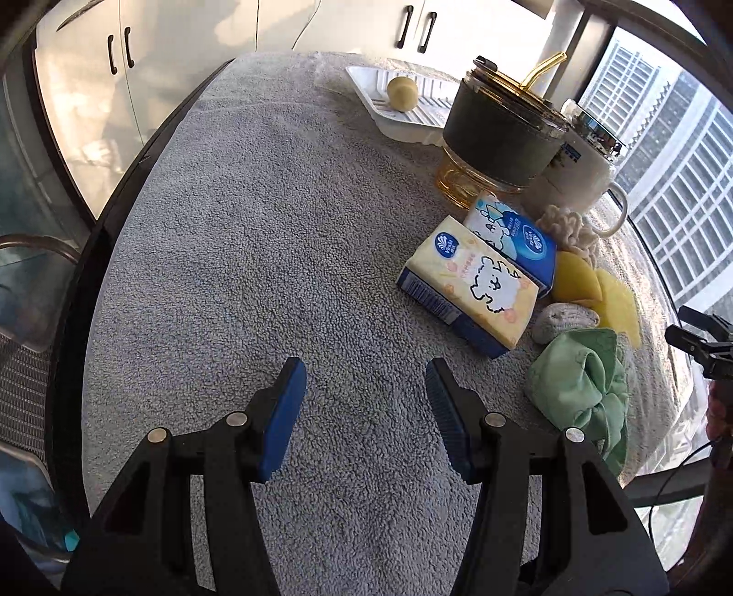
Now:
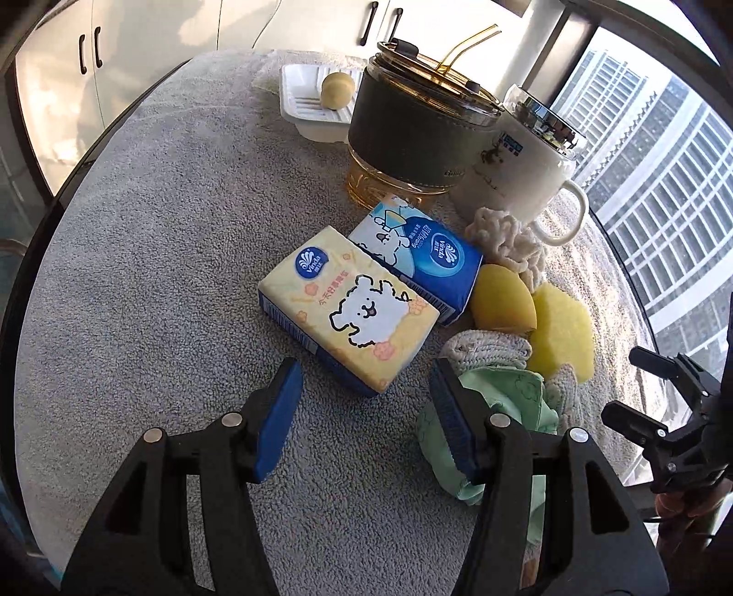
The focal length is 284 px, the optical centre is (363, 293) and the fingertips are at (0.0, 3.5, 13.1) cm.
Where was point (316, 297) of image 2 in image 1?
[457, 273]
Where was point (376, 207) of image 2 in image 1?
[478, 202]
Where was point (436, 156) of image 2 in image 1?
[521, 161]
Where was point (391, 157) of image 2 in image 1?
[485, 160]
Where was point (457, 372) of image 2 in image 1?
[550, 336]
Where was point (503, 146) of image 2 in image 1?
[565, 153]
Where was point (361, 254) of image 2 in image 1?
[479, 240]
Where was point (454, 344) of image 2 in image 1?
[550, 313]
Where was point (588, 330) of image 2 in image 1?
[632, 308]
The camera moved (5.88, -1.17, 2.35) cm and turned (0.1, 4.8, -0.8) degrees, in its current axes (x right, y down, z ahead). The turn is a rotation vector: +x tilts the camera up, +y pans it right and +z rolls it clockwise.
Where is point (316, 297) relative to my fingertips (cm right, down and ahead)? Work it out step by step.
Match in image 1: (457, 273)
Lens distortion: small
Without the rotation = (457, 273) rotated by (-0.1, -4.8, 0.8) degrees = (432, 275)
Parallax in x = 432 - 316 = 116 px
Pixels from centre = 432 - 363 = 69 px
Depth = (focal length · move right - pixels from centre · move ahead) / parallax = (284 · 5.88 - 69 · 2.35) / 116 = (1669.92 - 162.15) / 116 = 1507.77 / 116 = 13.0 cm
Right of the camera = (x - centre x) · depth / focal length = (316 - 363) · 13.0 / 284 = -2.2 cm
Down from the camera = (y - centre y) · depth / focal length = (297 - 293) · 13.0 / 284 = 0.2 cm
Offset = (right, down, depth) - fingertips = (-2.2, 0.2, 13.0) - (0.0, 3.5, 13.1) = (-2.2, -3.3, -0.1) cm
Between the fingers? no
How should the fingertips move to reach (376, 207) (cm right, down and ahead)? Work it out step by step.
Match in image 1: (478, 202)
Lens distortion: too large to triangulate
Estimated depth ≈ 16.4 cm
Right of the camera = (x - centre x) · depth / focal length = (376 - 363) · 16.4 / 284 = 0.8 cm
Down from the camera = (y - centre y) · depth / focal length = (207 - 293) · 16.4 / 284 = -5.0 cm
Offset = (right, down, depth) - fingertips = (0.8, -5.0, 16.4) - (0.0, 3.5, 13.1) = (0.8, -8.5, 3.3) cm
Between the fingers? no
